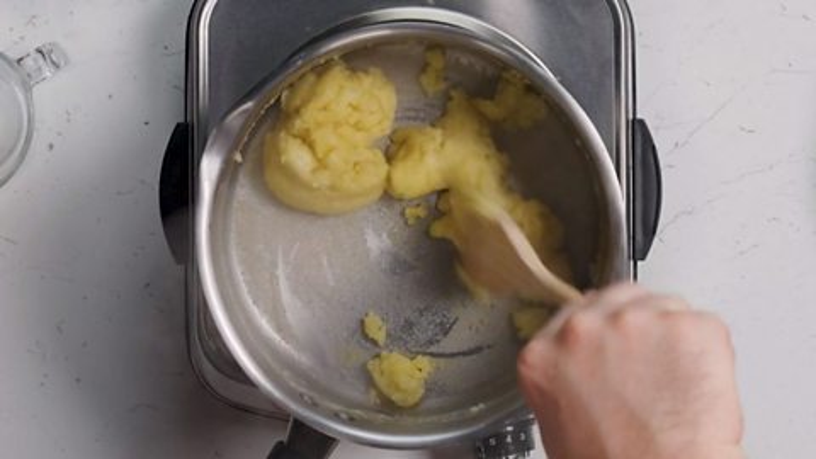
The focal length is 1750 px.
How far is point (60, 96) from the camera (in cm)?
89.7
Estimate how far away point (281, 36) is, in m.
0.857
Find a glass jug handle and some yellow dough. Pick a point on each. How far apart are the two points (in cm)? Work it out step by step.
Glass jug handle: pixel (43, 62), depth: about 89.6 cm
Yellow dough: pixel (473, 169), depth: about 83.0 cm
Difference across the image: about 22.5 cm
Depth difference = 89.6 - 83.0 = 6.6 cm
Distance = sqrt(difference across the image^2 + depth difference^2) = sqrt(22.5^2 + 6.6^2) = 23.4 cm
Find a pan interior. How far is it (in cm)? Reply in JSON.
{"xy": [390, 269], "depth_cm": 84.4}
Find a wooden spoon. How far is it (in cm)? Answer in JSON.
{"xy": [505, 255], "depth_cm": 79.2}
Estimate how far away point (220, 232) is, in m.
0.831
